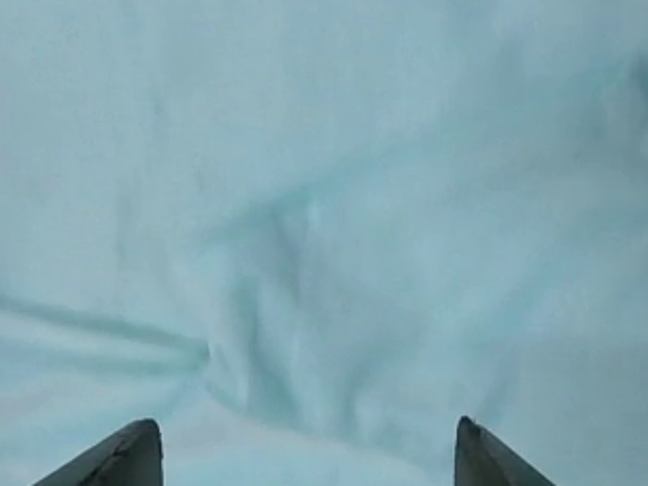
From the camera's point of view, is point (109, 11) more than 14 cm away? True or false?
true
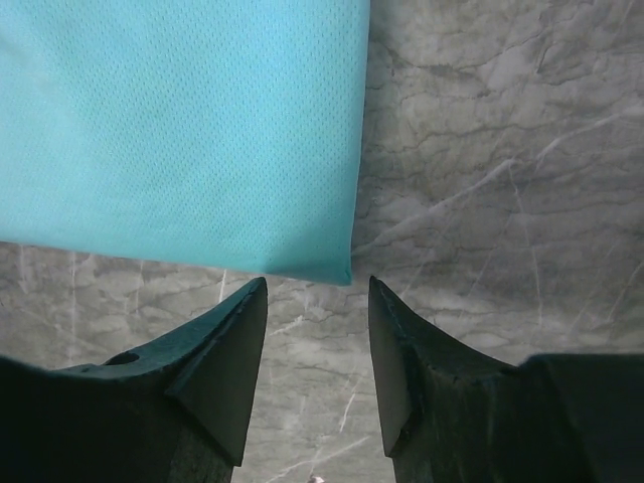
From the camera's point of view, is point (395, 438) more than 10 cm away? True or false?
false
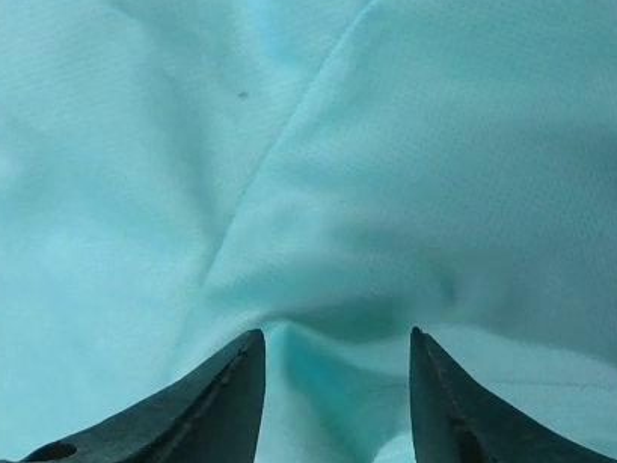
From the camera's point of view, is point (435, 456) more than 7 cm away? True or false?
true
